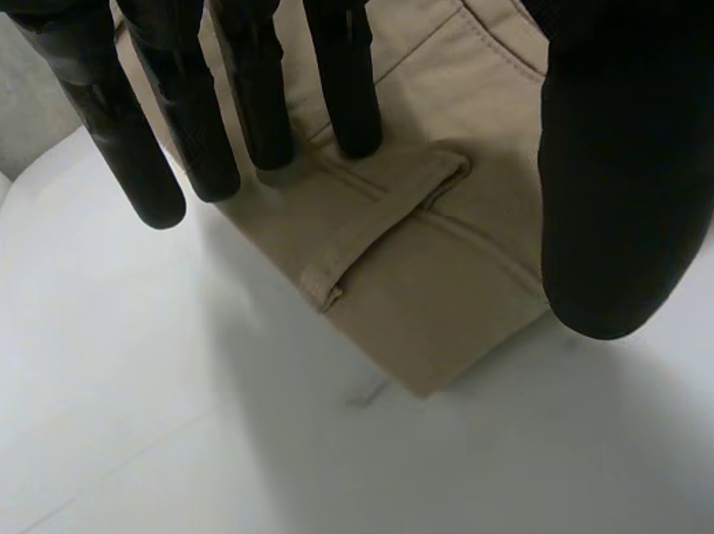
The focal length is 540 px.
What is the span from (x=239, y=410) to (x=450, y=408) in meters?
0.068

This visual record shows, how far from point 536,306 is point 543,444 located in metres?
0.035

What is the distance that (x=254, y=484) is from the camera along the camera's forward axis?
0.142 m

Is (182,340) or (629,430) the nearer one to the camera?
(629,430)

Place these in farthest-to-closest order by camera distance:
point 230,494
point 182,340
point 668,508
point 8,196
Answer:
point 8,196 → point 182,340 → point 230,494 → point 668,508

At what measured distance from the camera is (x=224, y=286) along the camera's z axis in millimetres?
218

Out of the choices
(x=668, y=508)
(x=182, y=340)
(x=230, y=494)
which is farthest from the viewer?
(x=182, y=340)

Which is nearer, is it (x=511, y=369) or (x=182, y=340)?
(x=511, y=369)

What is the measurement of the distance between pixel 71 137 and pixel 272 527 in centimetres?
58.3

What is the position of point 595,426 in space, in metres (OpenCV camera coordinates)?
(0.051, 0.034, 0.115)

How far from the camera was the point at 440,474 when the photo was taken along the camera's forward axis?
4.81 inches

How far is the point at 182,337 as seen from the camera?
0.206 meters

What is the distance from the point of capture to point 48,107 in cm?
59.3

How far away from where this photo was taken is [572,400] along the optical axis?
4.76 inches

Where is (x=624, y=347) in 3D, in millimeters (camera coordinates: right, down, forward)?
(62, 19, 125)

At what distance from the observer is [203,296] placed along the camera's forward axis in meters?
0.220

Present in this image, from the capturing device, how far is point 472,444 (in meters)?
0.124

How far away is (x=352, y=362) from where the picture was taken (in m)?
0.158

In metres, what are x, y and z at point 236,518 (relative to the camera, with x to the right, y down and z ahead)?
(-0.032, 0.066, 0.138)

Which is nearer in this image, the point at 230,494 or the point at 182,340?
the point at 230,494

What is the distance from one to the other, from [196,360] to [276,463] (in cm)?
6.3
